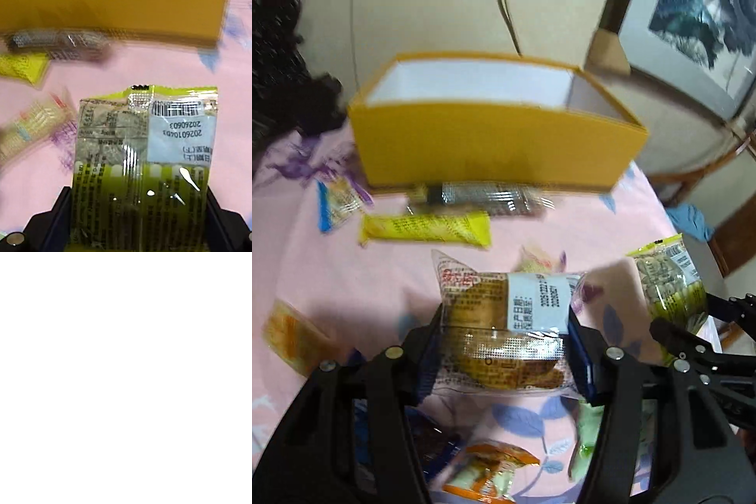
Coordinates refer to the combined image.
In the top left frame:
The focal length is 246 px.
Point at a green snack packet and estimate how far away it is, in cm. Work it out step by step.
Location: (144, 170)
Opposite edges: (72, 175), (207, 182)
Size in the image = sqrt((207 - 72)^2 + (182 - 175)^2) = 135 px
Actual size: about 6.0 cm
Distance = focal length * actual size / size in the image = 246 * 6.0 / 135 = 10.9 cm
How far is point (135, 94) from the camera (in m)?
0.118
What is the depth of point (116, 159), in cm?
10.4
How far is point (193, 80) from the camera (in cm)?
24.2
